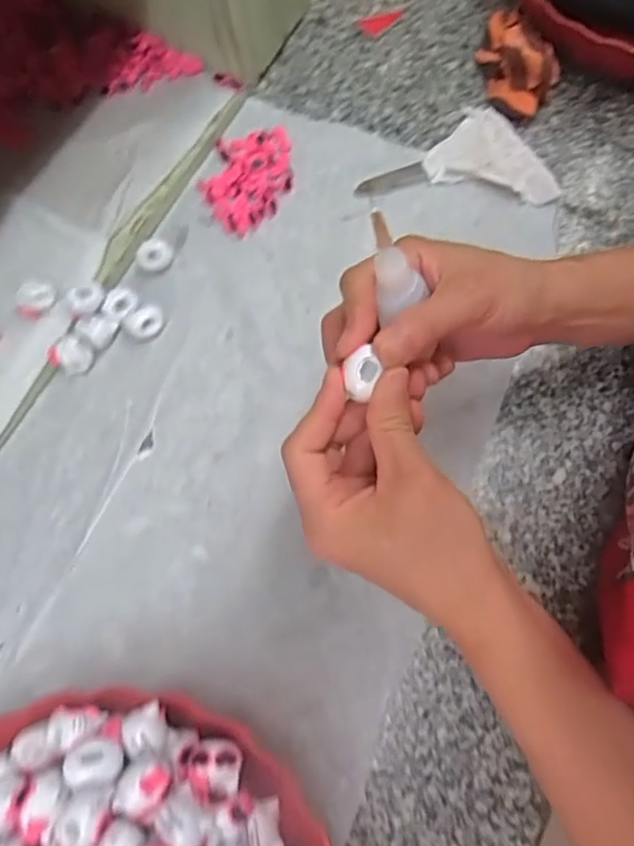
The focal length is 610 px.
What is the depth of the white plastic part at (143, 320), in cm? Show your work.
Edges: (122, 322), (164, 322)
True size ≈ 2.9 cm
Size in pixels = 164 - 122 = 42 px
Distance from the camera = focal length * true size / size in pixels = 610 * 2.9 / 42 = 42.1 cm
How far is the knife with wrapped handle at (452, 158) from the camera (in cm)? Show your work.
Edges: (356, 186), (560, 196)
True size ≈ 15.9 cm
Size in pixels = sqrt((560 - 356)^2 + (196 - 186)^2) = 204 px
Distance from the camera = focal length * true size / size in pixels = 610 * 15.9 / 204 = 47.5 cm
